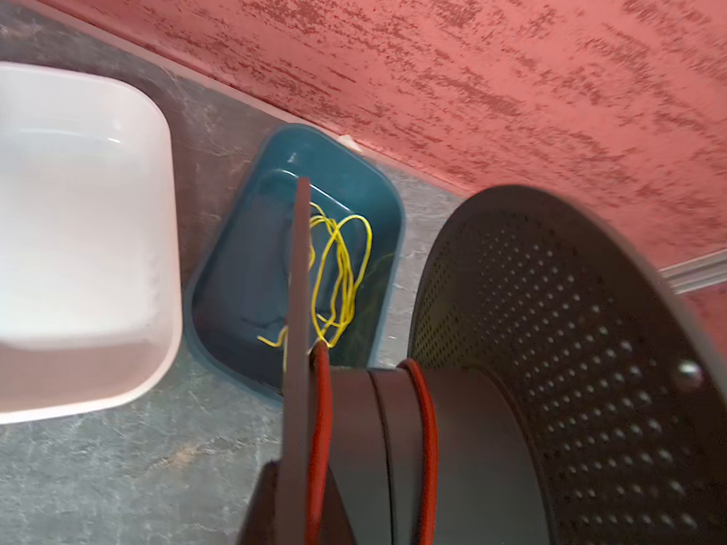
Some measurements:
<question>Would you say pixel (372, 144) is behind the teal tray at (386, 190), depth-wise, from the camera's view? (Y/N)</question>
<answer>Y.</answer>
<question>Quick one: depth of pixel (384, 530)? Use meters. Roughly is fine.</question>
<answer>0.11 m.</answer>
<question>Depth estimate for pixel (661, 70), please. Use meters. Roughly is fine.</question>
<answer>0.45 m.</answer>
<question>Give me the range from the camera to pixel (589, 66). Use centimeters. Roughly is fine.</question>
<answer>45 cm.</answer>
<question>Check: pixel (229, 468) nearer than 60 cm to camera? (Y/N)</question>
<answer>Y.</answer>
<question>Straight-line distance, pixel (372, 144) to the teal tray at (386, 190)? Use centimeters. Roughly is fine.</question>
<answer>14 cm.</answer>
